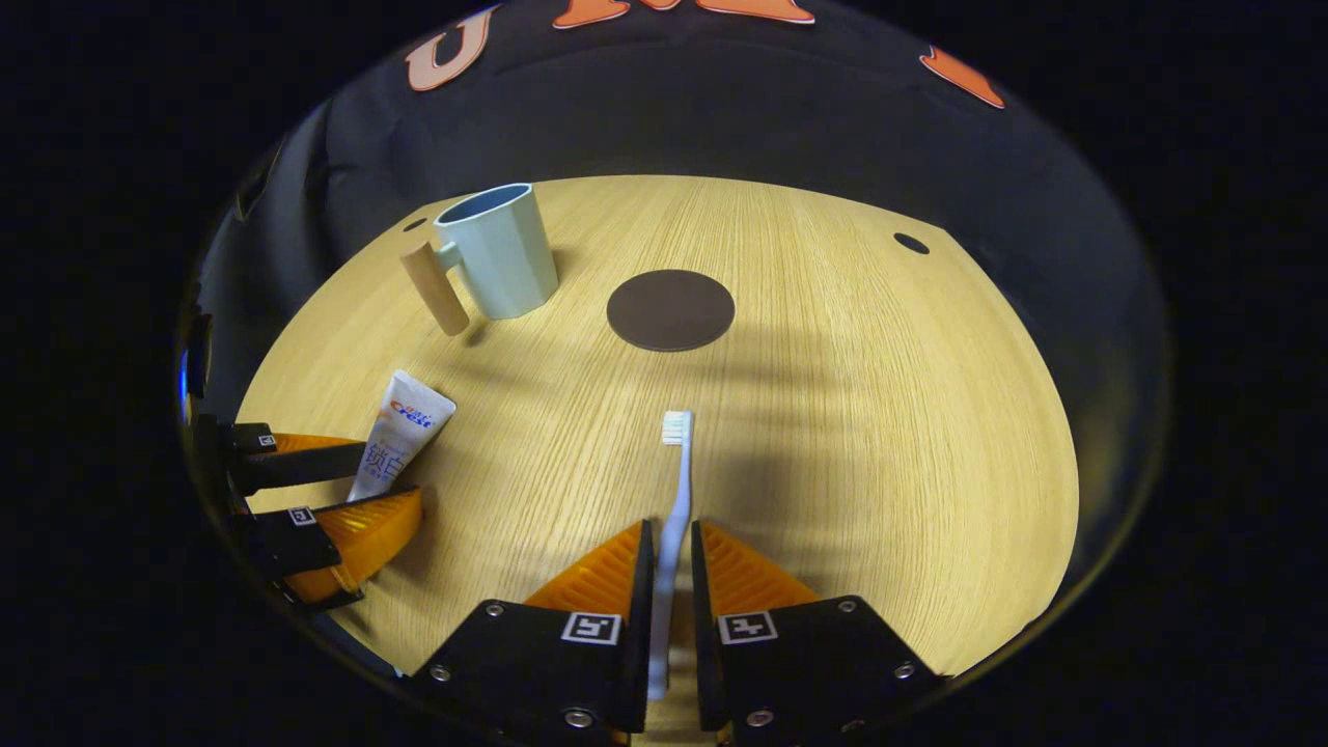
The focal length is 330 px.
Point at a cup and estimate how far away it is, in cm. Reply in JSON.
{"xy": [491, 226], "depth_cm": 17.1}
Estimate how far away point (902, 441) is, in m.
0.168
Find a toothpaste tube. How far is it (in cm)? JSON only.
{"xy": [417, 408], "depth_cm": 16.1}
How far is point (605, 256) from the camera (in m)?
0.287
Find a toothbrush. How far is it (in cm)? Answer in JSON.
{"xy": [680, 416], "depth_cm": 18.4}
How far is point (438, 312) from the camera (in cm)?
17.9
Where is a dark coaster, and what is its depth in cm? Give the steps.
Pixel: (670, 307)
Edges: (607, 310), (734, 310)
Apparent size = 734 - 607 = 127 px
Physical size ≈ 9.3 cm
Distance from the camera = focal length × physical size / apparent size = 330 × 9.3 / 127 = 24.2 cm
